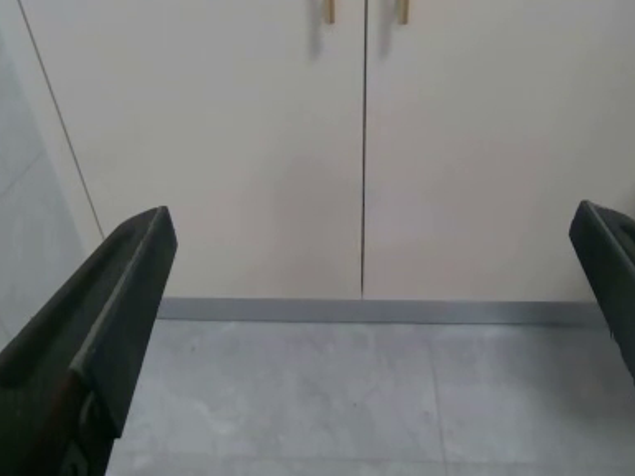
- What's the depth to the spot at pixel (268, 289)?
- About 929 mm
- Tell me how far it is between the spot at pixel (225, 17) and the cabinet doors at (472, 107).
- About 326 mm
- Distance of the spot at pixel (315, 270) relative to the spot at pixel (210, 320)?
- About 283 mm
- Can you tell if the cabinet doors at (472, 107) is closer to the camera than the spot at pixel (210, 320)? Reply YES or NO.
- YES
